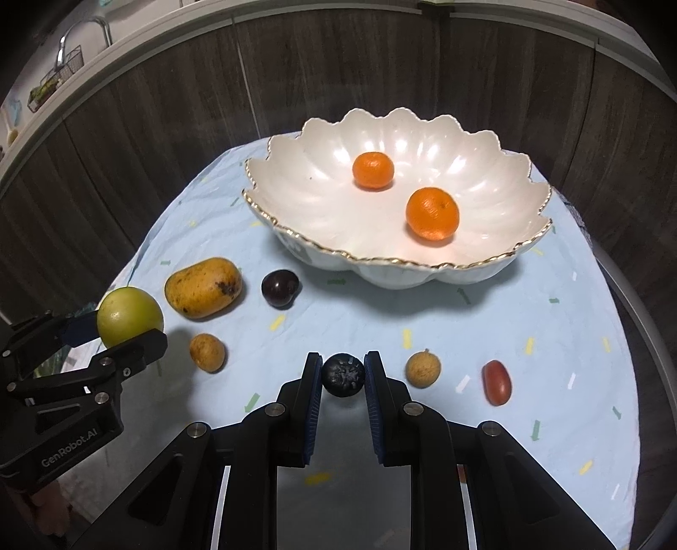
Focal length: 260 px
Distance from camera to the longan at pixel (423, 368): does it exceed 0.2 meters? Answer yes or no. no
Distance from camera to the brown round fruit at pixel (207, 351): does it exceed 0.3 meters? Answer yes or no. no
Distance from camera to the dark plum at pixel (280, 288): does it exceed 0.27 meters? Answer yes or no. no
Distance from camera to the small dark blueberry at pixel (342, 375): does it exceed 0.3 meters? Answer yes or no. no
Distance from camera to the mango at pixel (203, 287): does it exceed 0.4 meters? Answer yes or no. no
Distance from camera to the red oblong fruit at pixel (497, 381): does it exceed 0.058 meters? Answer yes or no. yes
